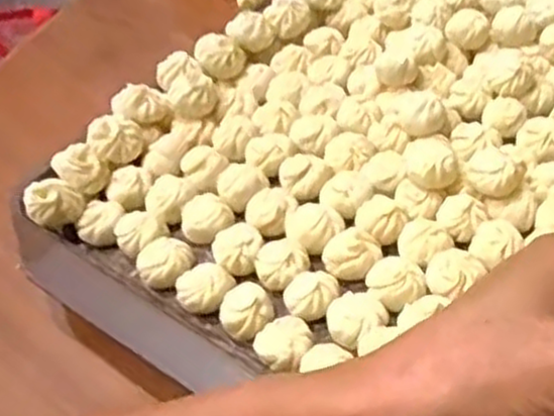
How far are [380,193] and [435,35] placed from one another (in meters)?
0.128

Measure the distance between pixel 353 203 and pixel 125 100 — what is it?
15.9 centimetres

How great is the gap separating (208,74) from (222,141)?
0.055 m

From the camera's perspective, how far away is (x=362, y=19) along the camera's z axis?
527 mm

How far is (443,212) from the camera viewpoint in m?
0.394

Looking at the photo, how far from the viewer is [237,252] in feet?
1.316

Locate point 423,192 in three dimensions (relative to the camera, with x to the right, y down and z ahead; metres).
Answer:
(0.080, -0.009, 0.401)

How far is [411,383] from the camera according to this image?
0.232m

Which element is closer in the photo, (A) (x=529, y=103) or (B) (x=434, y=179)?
(B) (x=434, y=179)

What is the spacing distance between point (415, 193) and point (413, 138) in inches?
1.77

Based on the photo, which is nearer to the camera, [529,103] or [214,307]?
[214,307]

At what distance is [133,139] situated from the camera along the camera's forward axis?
46.0 centimetres

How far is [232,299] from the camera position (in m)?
0.382

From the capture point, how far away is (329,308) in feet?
1.208

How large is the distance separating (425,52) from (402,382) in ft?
0.939

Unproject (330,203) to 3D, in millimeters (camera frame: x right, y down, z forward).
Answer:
(31, -2, 414)

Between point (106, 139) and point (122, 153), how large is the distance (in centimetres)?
1.1

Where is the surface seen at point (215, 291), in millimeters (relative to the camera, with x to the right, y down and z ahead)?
(-29, 43, 386)

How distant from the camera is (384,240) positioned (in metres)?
0.394

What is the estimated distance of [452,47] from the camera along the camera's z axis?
47.9 centimetres
